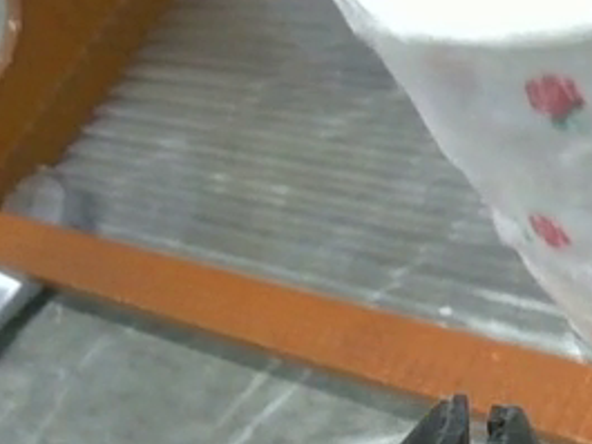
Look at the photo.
### Tell me how far it is between the spot at (588, 50) and the spot at (177, 186). Measure in cm. Return JSON.
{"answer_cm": 26.7}

### At what distance from the camera does the spot at (459, 300) appear? Measure in cm. Return JSON.
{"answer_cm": 27.9}

### If I'm looking through this camera, how far away is the spot at (313, 364)? Measure in cm. Return JSON.
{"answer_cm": 27.6}

### If you stretched a string from the spot at (338, 121) straight to the spot at (338, 233), how long would it be? Measure in cm. Return JSON.
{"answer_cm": 5.3}

### Where along the depth axis is the spot at (177, 186), counting from the camera? Measure in cm. Return JSON.
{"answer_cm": 38.5}

### For this image, is the spot at (338, 121) less than 27 cm away from the camera? Return JSON.
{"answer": false}

